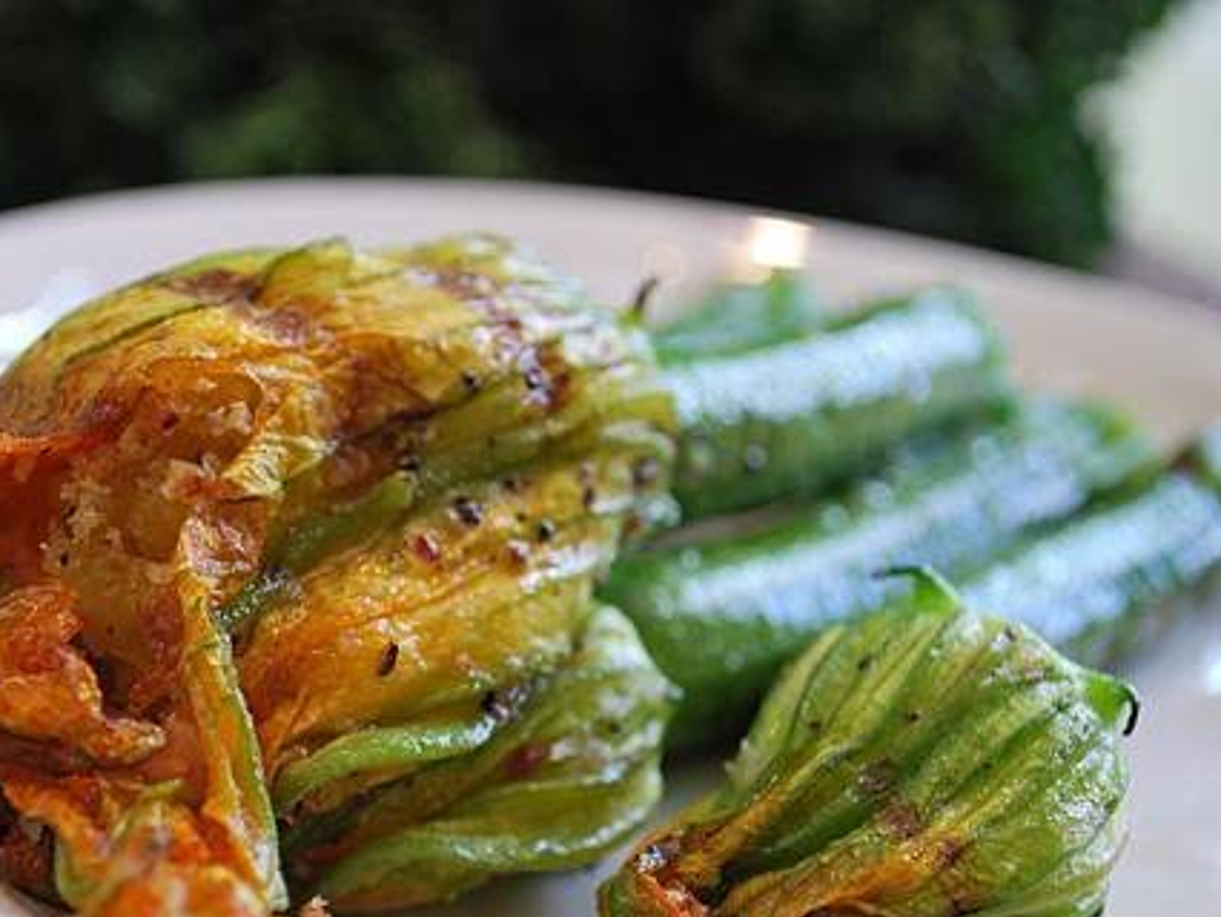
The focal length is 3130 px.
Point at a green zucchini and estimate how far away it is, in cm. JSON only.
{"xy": [849, 545], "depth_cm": 38.8}
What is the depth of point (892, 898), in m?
0.304
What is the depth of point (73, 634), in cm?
30.0
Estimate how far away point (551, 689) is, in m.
0.324
